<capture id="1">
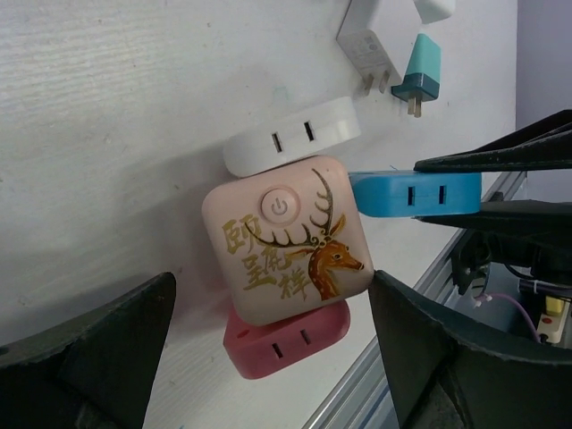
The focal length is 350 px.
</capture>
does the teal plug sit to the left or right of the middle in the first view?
Right

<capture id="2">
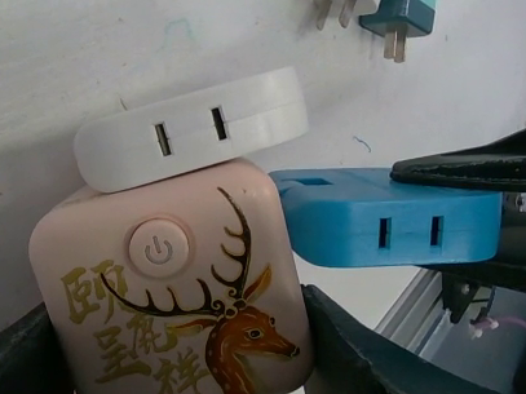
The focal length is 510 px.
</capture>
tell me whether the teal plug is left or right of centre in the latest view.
Right

